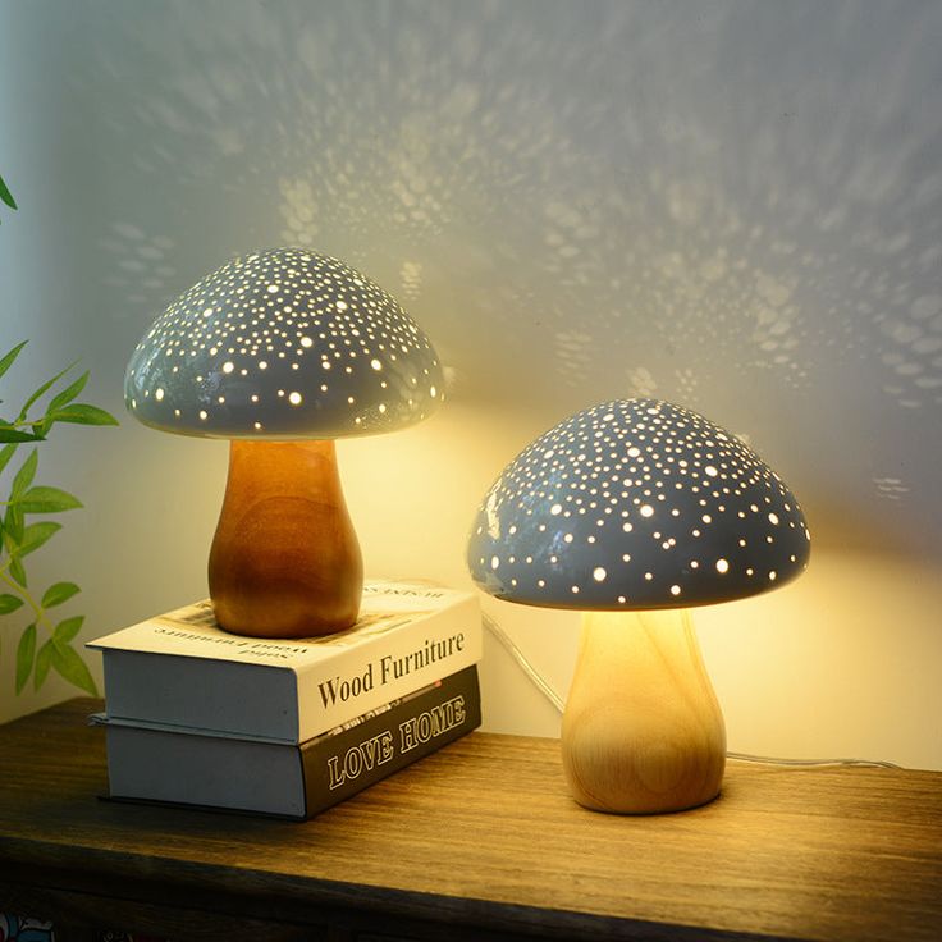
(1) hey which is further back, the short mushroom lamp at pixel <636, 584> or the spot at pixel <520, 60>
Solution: the spot at pixel <520, 60>
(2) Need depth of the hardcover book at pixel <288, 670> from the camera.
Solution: about 1.18 meters
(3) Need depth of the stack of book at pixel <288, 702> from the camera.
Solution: about 1.19 meters
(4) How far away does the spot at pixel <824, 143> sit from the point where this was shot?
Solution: about 1.24 meters
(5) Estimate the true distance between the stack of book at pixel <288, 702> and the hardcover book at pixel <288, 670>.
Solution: about 0.02 meters
